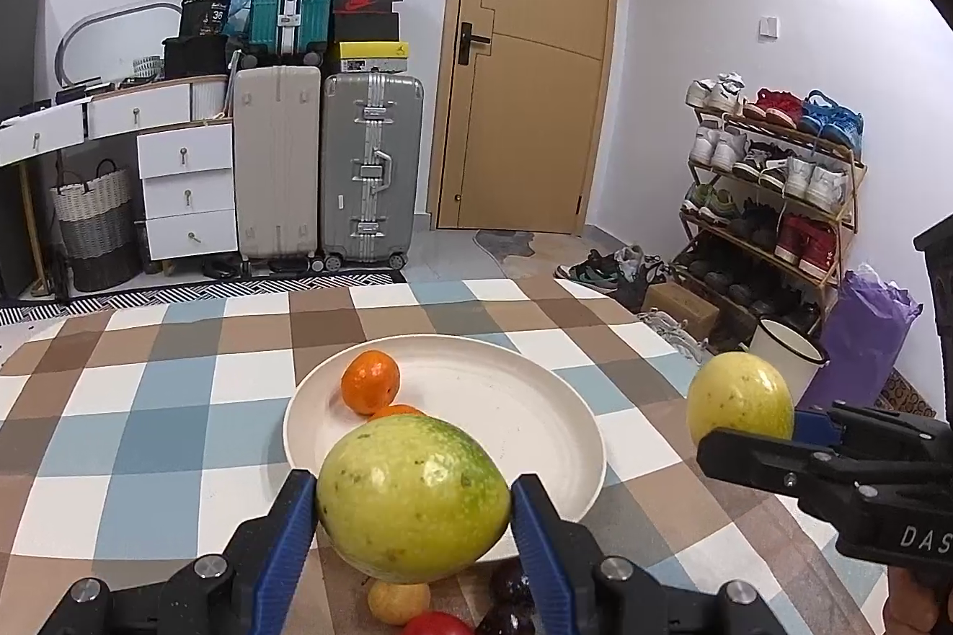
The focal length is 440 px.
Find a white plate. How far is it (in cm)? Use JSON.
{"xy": [523, 413], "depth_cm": 31.0}
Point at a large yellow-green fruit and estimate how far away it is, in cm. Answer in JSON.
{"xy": [411, 498], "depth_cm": 9.9}
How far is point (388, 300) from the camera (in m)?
0.449
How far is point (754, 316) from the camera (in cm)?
113.2
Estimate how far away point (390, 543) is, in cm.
9.9
